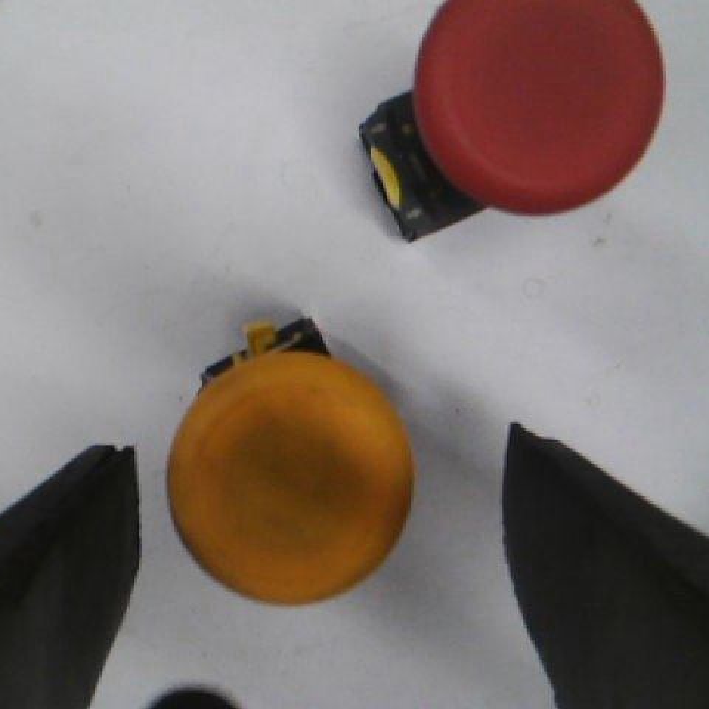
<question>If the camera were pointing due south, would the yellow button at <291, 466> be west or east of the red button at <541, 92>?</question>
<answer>East.</answer>
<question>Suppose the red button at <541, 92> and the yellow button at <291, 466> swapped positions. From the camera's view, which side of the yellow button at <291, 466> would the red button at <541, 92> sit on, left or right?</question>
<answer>Left.</answer>
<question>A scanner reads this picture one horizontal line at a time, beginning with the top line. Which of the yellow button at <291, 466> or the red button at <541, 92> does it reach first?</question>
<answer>The red button.</answer>
